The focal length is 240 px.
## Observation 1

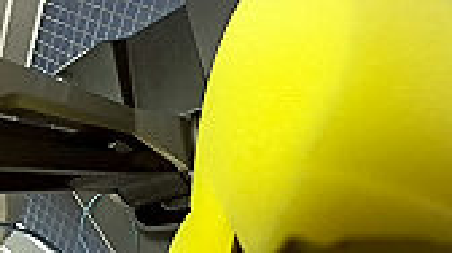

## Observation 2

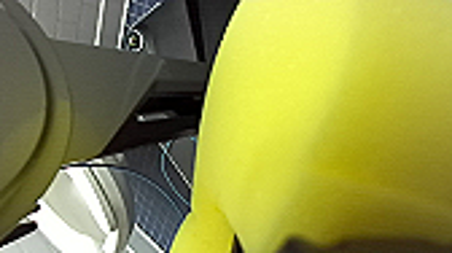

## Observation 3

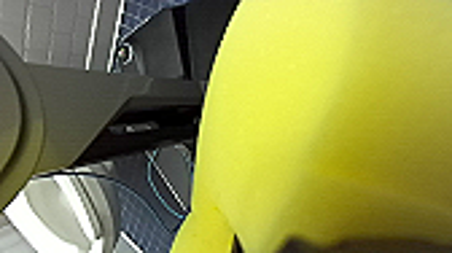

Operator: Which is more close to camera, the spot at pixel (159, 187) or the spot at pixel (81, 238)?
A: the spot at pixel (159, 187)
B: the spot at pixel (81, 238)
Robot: A
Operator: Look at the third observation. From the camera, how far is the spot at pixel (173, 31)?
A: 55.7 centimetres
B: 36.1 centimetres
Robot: A
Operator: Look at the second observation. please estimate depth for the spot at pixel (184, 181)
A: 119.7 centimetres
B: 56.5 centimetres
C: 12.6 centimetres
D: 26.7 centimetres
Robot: B
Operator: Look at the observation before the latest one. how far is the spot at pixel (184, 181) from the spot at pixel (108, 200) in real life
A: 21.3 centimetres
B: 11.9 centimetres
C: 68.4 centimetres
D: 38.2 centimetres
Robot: A
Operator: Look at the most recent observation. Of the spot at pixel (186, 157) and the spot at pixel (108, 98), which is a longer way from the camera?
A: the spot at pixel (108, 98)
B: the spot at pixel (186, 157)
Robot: B
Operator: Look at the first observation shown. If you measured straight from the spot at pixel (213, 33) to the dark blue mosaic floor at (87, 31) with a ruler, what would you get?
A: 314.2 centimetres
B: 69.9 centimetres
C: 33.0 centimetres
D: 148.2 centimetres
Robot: B
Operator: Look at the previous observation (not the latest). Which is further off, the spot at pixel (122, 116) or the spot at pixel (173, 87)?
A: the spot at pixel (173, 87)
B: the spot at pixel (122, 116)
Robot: A
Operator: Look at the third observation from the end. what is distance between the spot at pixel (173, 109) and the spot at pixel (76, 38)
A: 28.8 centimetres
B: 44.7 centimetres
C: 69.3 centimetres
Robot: C
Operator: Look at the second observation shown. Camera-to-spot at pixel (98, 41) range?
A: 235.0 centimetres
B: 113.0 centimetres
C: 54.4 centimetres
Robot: B
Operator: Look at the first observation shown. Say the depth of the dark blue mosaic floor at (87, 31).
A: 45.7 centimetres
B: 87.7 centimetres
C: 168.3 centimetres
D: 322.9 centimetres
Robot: B
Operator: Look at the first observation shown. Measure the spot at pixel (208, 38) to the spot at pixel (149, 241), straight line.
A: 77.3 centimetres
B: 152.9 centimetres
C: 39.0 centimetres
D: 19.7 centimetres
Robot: C
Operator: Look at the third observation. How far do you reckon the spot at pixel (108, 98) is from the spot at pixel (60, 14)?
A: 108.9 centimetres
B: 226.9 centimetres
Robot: A
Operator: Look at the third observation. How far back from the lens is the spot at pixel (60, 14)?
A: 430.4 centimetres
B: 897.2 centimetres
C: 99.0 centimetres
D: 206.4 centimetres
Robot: C
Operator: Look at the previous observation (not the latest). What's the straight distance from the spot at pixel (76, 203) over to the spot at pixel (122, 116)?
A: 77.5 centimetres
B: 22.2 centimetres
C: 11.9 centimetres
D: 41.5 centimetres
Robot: A
